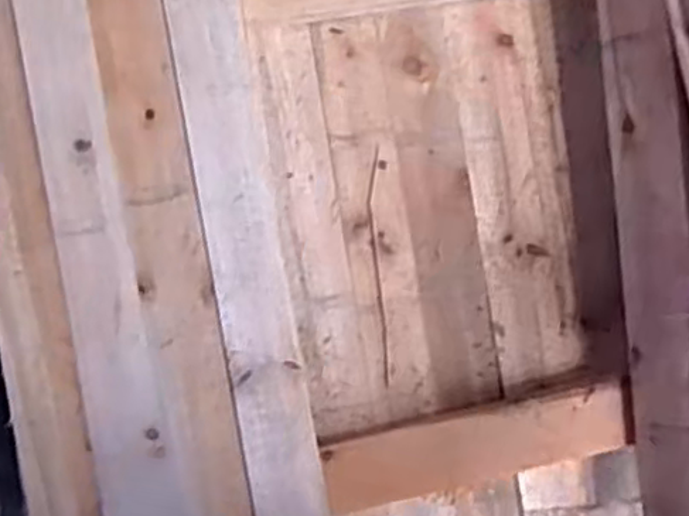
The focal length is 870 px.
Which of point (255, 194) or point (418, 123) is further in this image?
point (418, 123)

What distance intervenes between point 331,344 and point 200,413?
0.401 ft

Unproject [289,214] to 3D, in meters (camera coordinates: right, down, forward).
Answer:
(-0.044, -0.034, 0.676)

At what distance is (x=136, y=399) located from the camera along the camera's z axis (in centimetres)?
60.7

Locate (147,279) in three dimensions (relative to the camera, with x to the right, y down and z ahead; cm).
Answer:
(-14.0, 1.5, 60.9)

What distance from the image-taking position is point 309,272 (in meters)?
0.677

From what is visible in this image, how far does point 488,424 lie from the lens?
2.169 ft

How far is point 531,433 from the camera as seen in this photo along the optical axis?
664mm

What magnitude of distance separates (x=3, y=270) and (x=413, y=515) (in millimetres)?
356

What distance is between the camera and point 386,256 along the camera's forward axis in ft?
2.239

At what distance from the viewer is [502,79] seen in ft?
2.264

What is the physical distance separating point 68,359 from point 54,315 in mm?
33

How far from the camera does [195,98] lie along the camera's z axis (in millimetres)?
616

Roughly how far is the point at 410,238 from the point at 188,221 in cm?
17.7

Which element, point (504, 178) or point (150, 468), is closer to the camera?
point (150, 468)

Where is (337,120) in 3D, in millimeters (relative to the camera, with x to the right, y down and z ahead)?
(-7, -106, 683)

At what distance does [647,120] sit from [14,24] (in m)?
0.451

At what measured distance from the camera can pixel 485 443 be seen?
0.665m

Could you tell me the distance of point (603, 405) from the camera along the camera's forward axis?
65.9cm

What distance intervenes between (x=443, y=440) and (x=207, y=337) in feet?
0.644
